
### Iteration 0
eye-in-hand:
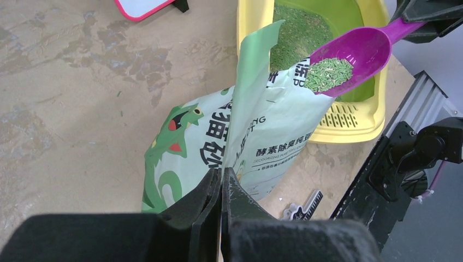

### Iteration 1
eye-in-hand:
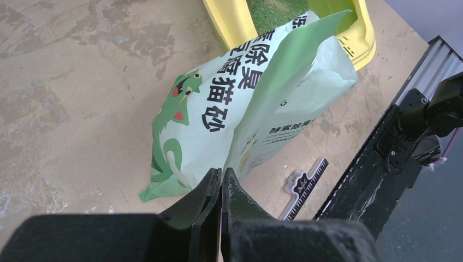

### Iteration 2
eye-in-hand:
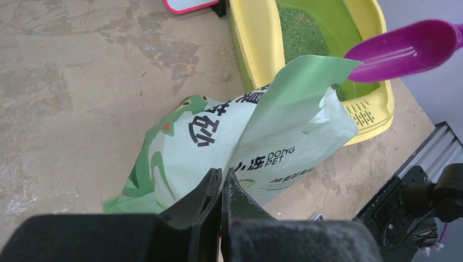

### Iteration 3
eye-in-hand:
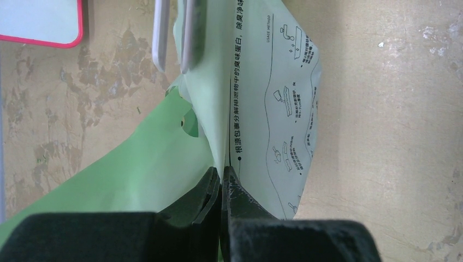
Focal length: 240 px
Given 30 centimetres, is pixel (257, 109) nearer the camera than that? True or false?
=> true
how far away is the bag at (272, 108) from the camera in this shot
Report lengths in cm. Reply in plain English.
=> In camera coordinates, the bag at (272, 108) has a depth of 18.0 centimetres.
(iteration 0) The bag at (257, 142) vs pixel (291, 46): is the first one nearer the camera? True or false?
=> true
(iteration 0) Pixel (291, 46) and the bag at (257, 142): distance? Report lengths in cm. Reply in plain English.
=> The Euclidean distance from pixel (291, 46) to the bag at (257, 142) measures 35.9 centimetres.
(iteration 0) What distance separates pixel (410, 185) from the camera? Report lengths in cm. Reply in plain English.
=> Looking through the camera, pixel (410, 185) is about 50.4 centimetres away.
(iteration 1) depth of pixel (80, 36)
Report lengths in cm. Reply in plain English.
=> From where the picture was taken, pixel (80, 36) is about 39.0 centimetres away.
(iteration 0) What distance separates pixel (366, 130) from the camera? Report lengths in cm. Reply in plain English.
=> The z-distance from the camera to pixel (366, 130) is 39.4 centimetres.
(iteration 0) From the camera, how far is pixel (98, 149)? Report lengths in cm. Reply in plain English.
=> The distance from the camera to pixel (98, 149) is 34.7 centimetres.
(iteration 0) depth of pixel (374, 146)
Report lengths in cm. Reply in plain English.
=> The picture puts pixel (374, 146) at a depth of 52.4 centimetres.
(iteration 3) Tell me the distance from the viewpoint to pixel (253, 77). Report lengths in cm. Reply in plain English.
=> Judging by eye, pixel (253, 77) is 16.5 centimetres from the camera.
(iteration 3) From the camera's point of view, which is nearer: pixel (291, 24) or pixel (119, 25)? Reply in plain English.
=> Of the two, pixel (291, 24) and pixel (119, 25), the one nearest the camera is pixel (291, 24).
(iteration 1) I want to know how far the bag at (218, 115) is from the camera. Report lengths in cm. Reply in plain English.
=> The camera depth at the bag at (218, 115) is 23.2 centimetres.
